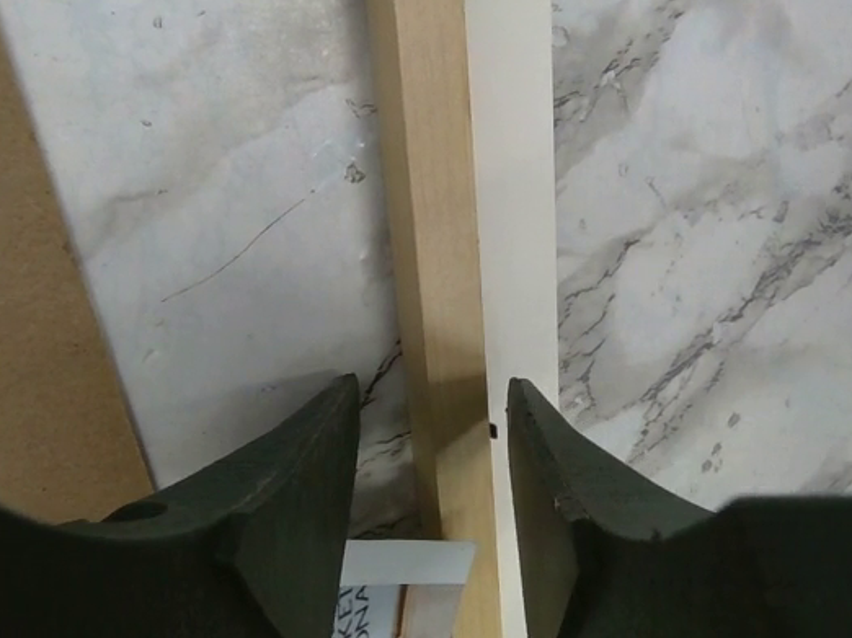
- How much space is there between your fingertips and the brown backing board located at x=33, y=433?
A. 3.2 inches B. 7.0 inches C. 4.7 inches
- A
